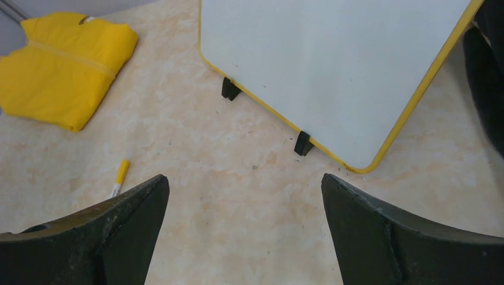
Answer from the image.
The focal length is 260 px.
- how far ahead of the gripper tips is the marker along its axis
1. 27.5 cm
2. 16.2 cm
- 2
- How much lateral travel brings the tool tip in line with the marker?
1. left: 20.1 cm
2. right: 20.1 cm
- 1
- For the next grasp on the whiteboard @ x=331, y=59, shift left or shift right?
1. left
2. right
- 2
